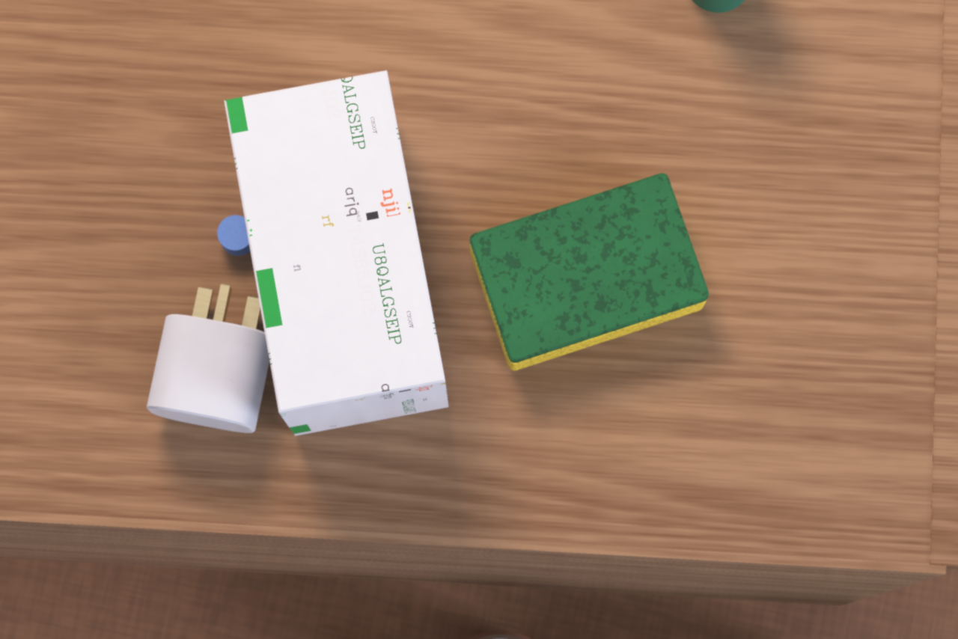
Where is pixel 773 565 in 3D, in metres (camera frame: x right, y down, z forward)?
(0.128, 0.107, 1.008)

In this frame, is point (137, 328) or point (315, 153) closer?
point (315, 153)

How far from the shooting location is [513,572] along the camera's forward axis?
46.03 inches

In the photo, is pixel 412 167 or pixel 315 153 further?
pixel 412 167

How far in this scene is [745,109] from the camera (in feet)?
3.394

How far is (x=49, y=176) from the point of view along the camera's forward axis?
1031 millimetres

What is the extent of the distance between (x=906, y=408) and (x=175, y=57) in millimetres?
359

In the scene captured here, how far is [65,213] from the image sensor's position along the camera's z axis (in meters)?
1.028

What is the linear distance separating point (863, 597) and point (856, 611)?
0.092 metres

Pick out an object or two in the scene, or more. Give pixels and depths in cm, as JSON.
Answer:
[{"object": "plug", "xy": [211, 366], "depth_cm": 97.5}, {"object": "cap", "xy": [233, 236], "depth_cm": 101.3}]

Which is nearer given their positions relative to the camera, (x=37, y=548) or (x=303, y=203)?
(x=303, y=203)

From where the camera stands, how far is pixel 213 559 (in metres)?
1.202

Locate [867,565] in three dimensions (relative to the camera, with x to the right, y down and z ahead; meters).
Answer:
(0.168, 0.106, 1.001)

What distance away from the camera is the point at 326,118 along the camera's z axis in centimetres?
95.1

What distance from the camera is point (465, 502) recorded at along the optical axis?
1.006 m

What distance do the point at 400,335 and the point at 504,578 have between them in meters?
0.322

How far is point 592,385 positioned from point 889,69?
0.641 ft

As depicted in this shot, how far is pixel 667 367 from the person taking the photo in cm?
101.5
